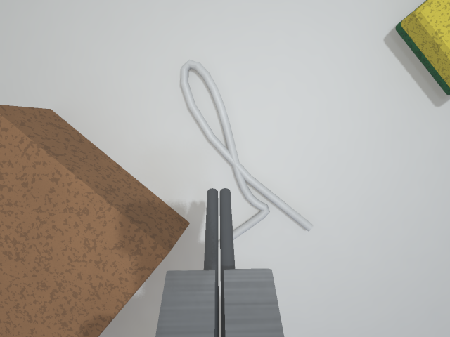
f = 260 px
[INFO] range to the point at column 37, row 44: 206 mm
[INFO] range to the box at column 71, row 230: 168 mm
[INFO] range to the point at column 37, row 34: 204 mm
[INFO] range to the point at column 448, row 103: 177 mm
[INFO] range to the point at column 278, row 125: 193 mm
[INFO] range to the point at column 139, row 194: 195 mm
